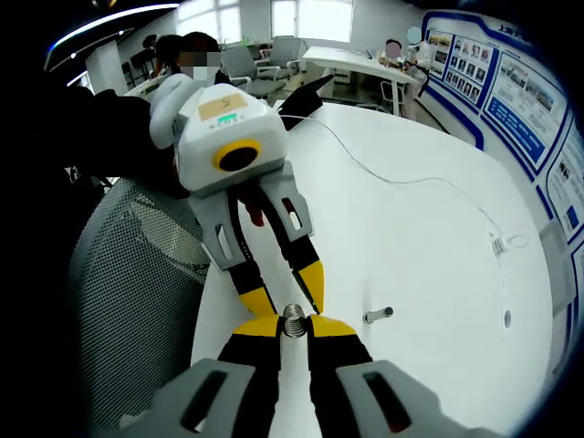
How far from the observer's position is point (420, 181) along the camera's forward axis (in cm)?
35.7

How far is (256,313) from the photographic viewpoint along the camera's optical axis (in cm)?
13.8

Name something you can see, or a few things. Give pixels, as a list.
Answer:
- mesh chair (128, 300)

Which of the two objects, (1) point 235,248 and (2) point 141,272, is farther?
(2) point 141,272

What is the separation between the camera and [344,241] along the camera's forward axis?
0.28 meters

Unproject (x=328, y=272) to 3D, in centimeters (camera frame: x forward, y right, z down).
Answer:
(25.1, 4.5, 6.3)

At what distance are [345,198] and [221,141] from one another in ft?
0.88

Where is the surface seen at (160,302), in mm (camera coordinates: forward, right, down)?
(192, -178, 102)

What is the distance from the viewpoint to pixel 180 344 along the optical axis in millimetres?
200

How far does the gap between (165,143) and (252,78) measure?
2250mm

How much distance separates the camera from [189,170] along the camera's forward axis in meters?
0.09

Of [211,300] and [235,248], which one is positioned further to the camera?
[211,300]

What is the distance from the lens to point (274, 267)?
0.831 feet

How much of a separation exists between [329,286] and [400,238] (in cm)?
14.2

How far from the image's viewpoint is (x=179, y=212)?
23.8 centimetres

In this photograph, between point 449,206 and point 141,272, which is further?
point 449,206

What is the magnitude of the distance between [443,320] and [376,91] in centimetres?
251.5

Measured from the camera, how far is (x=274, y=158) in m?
0.12
